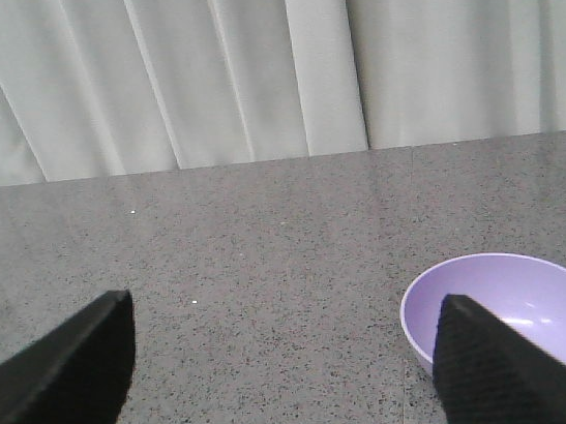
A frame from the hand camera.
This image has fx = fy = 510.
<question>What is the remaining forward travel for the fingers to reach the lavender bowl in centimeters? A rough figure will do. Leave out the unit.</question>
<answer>24</answer>
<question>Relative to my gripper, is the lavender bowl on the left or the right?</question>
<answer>right</answer>
